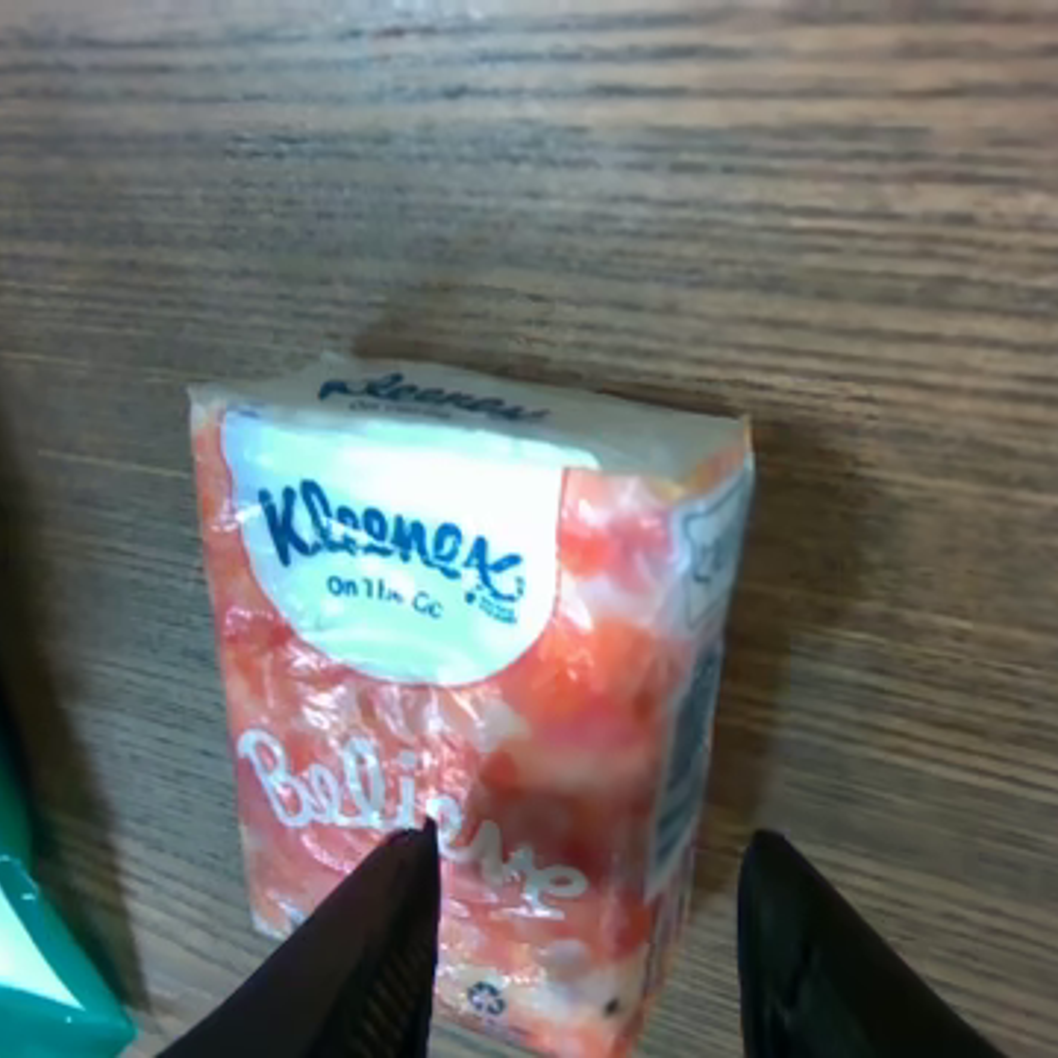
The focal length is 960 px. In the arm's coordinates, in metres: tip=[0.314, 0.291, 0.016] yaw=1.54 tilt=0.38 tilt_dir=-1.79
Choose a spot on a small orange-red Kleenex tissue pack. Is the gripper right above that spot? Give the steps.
Small orange-red Kleenex tissue pack: pixel (465, 706)
Spot straight below the gripper: (591, 865)
Error right in the picture ≈ -0.013 m
Error up in the picture ≈ 0.016 m
Picture right, in the arm's axes = (cos(yaw), sin(yaw)) = (cos(1.54), sin(1.54)) = (0.031, 1.000)
Picture up, in the arm's axes = (-sin(yaw), cos(yaw)) = (-1.000, 0.031)
Move = error right * picture right + error up * picture up = -0.013 * (0.031, 1.000) + 0.016 * (-1.000, 0.031) = (-0.016, -0.013) m
Goal = tip + move = (0.314, 0.291) + (-0.016, -0.013) = (0.298, 0.278) m
Length of the move = sqrt((-0.016)^2 + (-0.013)^2) = 0.021 m
Lined up (within 0.02 m)? 0.021 >= 0.02, so no
